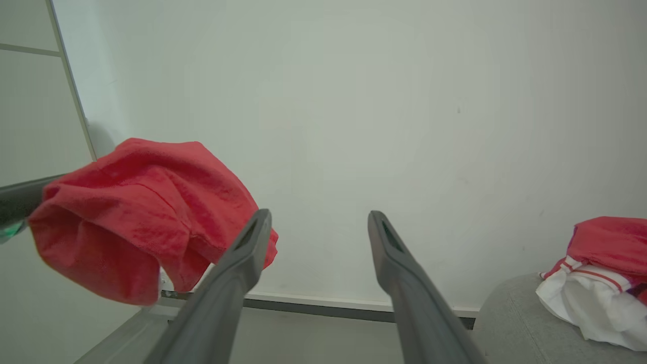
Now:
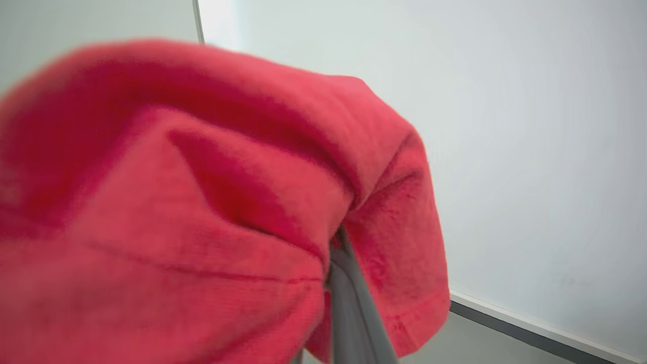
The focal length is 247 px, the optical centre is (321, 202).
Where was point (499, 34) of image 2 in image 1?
[328, 108]
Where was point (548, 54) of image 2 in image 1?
[361, 120]
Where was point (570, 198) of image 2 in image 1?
[403, 213]
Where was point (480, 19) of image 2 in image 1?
[314, 99]
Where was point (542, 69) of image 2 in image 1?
[360, 130]
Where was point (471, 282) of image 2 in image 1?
[363, 295]
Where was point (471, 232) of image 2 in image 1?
[350, 253]
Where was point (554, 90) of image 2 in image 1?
[371, 143]
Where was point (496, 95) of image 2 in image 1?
[337, 150]
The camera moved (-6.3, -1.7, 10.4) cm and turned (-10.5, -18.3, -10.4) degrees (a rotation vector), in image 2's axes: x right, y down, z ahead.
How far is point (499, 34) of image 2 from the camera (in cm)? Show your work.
Same point in image 1: (328, 108)
Lens distortion: too large to triangulate
Estimated depth ≈ 41.9 cm
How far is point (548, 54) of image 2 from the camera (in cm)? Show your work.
Same point in image 1: (361, 120)
Lens distortion: too large to triangulate
Estimated depth ≈ 38.9 cm
